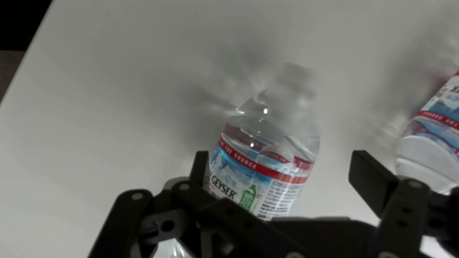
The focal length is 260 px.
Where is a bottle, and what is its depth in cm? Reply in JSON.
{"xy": [266, 149], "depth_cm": 15.8}
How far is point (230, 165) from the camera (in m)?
0.161
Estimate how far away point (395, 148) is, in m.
0.223
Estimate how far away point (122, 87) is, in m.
0.200
